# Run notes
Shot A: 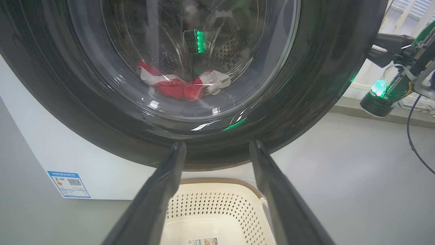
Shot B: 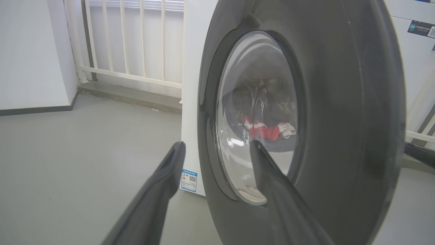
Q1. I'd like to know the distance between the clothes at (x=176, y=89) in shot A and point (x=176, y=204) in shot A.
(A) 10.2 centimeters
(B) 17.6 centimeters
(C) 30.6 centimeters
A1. (C) 30.6 centimeters

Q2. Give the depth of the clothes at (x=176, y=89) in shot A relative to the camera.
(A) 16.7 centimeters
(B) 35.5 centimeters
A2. (B) 35.5 centimeters

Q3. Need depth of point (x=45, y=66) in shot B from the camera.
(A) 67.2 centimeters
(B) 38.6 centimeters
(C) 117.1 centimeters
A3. (C) 117.1 centimeters

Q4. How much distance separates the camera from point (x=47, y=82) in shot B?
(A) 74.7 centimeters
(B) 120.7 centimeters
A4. (B) 120.7 centimeters

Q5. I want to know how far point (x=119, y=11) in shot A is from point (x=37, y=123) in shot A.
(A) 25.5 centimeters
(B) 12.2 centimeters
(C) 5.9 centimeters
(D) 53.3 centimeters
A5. (A) 25.5 centimeters

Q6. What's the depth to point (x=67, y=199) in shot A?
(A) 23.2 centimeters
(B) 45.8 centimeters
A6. (B) 45.8 centimeters

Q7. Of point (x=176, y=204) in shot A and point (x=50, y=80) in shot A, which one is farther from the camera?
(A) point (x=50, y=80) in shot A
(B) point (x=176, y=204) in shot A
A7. (B) point (x=176, y=204) in shot A

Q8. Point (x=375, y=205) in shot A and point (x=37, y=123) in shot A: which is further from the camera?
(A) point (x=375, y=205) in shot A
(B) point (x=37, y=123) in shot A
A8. (A) point (x=375, y=205) in shot A

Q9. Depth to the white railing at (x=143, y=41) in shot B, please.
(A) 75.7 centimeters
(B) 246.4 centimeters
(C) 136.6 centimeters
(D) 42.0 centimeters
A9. (C) 136.6 centimeters

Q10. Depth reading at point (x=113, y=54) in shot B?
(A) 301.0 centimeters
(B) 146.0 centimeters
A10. (B) 146.0 centimeters

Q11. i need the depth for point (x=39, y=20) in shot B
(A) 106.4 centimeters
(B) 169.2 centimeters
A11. (A) 106.4 centimeters

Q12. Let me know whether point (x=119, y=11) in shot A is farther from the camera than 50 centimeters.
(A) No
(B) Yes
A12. (A) No

